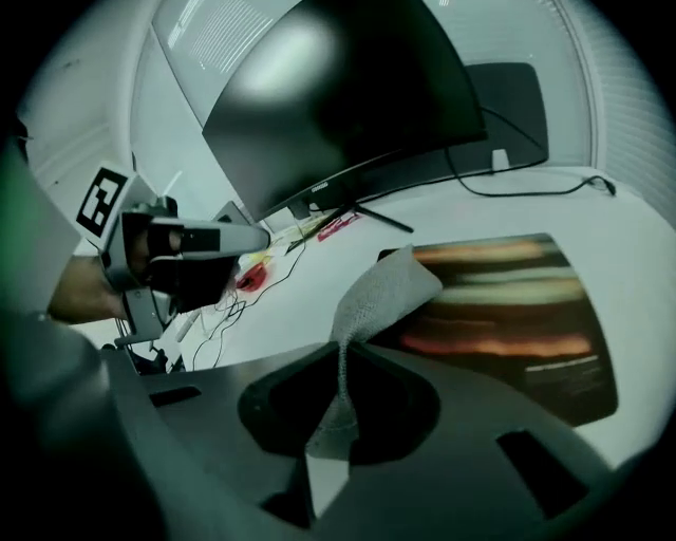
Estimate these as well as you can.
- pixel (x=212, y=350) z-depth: 0.254 m
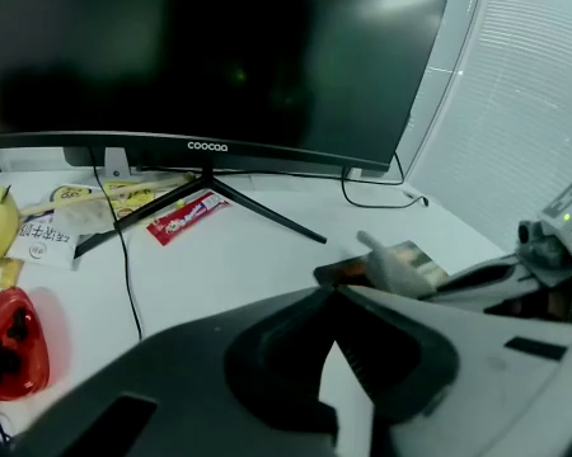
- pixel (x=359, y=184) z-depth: 0.522 m
